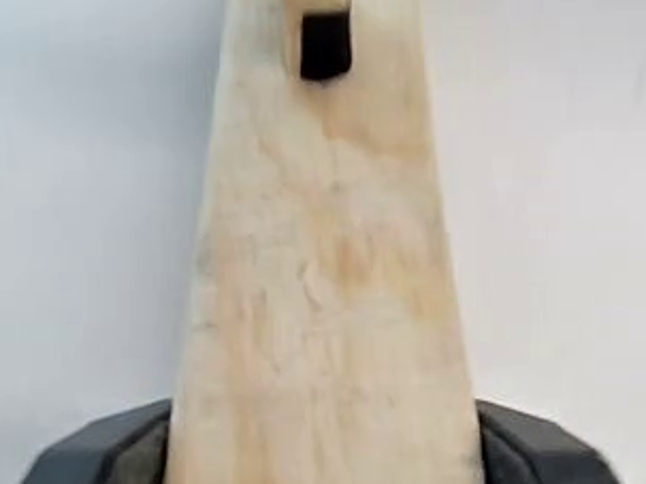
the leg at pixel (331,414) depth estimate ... 8.4 cm.
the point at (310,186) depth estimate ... 10.7 cm.
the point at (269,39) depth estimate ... 12.6 cm.
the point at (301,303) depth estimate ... 9.4 cm.
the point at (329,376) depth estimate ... 8.7 cm.
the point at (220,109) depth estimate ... 11.7 cm.
